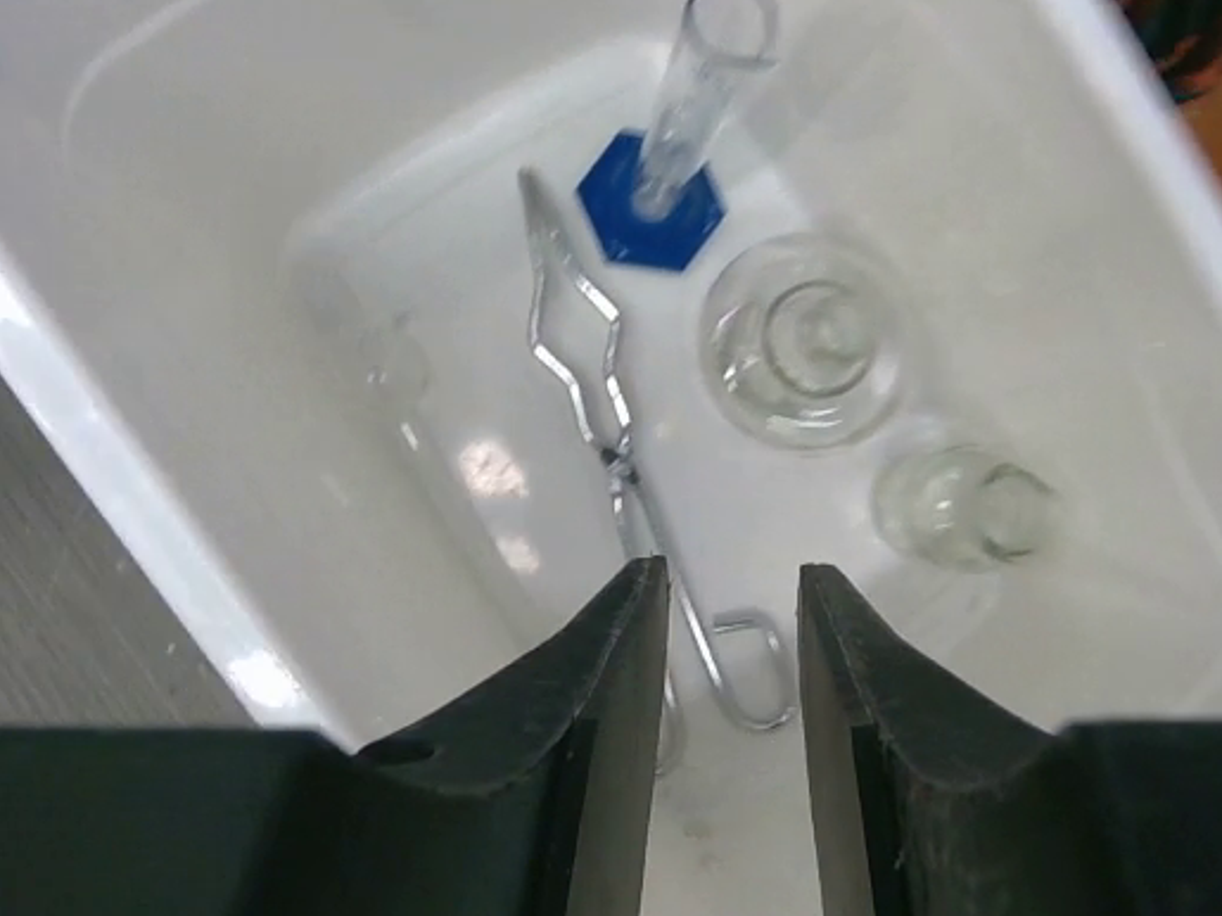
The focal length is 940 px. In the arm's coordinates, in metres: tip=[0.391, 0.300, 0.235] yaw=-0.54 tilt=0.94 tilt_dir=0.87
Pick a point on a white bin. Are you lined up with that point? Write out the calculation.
White bin: pixel (274, 93)
Where the gripper would land if it went straight down: (621, 544)
Gap right in the picture ≈ -0.108 m
Gap up in the picture ≈ 0.133 m
Picture right, in the arm's axes = (cos(yaw), sin(yaw)) = (cos(-0.54), sin(-0.54)) = (0.858, -0.514)
Picture up, in the arm's axes = (-sin(yaw), cos(yaw)) = (0.514, 0.858)
Move = gap right × picture right + gap up × picture up = -0.108 × (0.858, -0.514) + 0.133 × (0.514, 0.858) = (-0.024, 0.170) m
Goal = tip + move = (0.391, 0.300) + (-0.024, 0.170) = (0.367, 0.470) m
Distance to move = √((-0.024)² + 0.170²) = 0.172 m
Lined up (within 0.02 m)? 0.172 ≥ 0.02, so no
